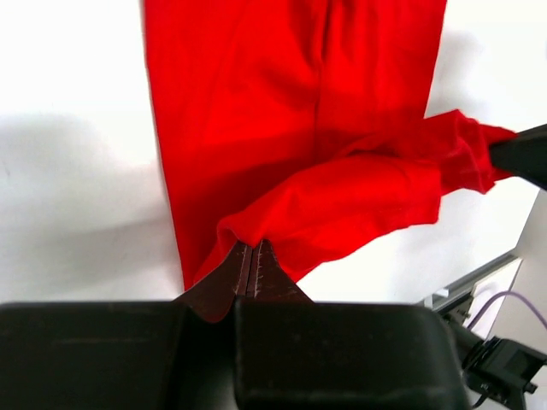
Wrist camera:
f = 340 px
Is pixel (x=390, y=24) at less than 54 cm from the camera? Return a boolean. True
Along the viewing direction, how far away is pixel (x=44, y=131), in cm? 15.2
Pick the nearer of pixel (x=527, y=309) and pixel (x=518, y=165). pixel (x=518, y=165)
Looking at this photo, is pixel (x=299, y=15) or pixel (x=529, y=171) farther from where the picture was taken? pixel (x=529, y=171)
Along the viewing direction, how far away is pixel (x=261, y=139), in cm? 22.2
